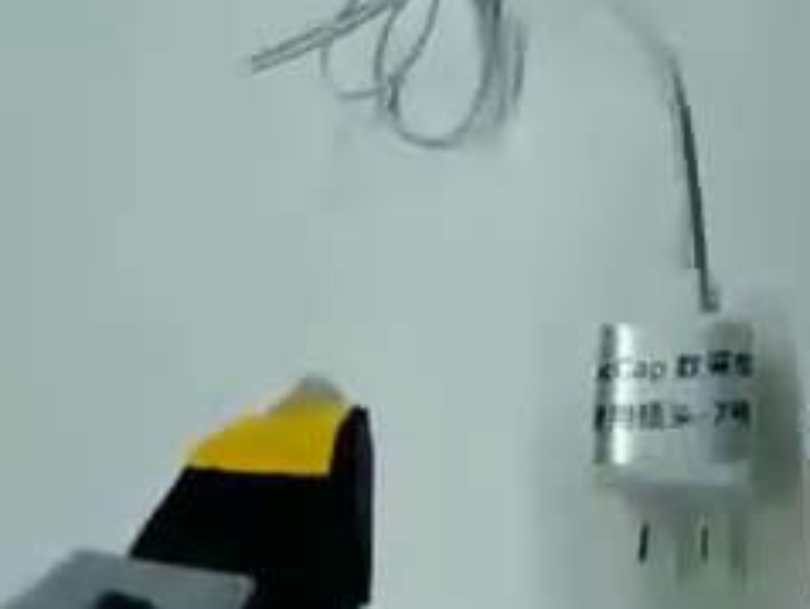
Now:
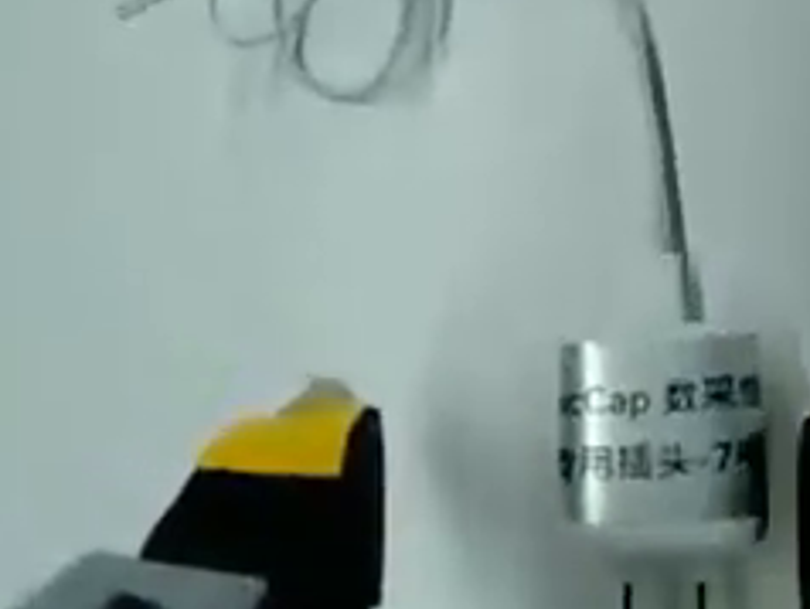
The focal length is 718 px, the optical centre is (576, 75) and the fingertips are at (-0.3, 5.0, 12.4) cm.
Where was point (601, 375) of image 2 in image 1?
[630, 349]
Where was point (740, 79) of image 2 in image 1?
[758, 134]
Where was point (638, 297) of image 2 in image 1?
[664, 296]
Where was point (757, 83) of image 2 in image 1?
[772, 136]
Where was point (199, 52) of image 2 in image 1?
[302, 103]
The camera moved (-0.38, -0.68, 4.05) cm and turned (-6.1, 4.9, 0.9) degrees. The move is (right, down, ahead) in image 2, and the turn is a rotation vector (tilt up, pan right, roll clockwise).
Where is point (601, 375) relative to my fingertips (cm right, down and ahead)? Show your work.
In image 1: (630, 349)
Lens distortion: noticeable, but triangulation still works here
With the camera's turn undone = (630, 349) rotated by (6.1, -4.9, -0.9) degrees = (571, 263)
Parallax in y = 263 - 375 = -112 px
Pixels from centre = 263 - 75 = 188 px
Depth = (focal length * move down - pixels from centre * move ahead) / parallax = (718 * (-0.68) - 188 * 4.05) / (-112) = (-488.24 - 761.4) / (-112) = -1249.64 / (-112) = 11.2 cm
Right of the camera: about 0.4 cm
Down from the camera: about 5.0 cm
Offset = (right, down, depth) - fingertips = (0.4, 5.0, 11.2) - (-0.3, 5.0, 12.4) = (0.7, 0.0, -1.2) cm
Would the fingertips close on that exact spot? yes
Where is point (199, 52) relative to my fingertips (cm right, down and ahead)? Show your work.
In image 1: (302, 103)
Lens distortion: too large to triangulate
Depth by eye: about 20.5 cm
Right of the camera: about -12.0 cm
Down from the camera: about -0.7 cm
Offset = (right, down, depth) - fingertips = (-12.0, -0.7, 20.5) - (-0.3, 5.0, 12.4) = (-11.7, -5.7, 8.1) cm
Would the fingertips close on that exact spot? no
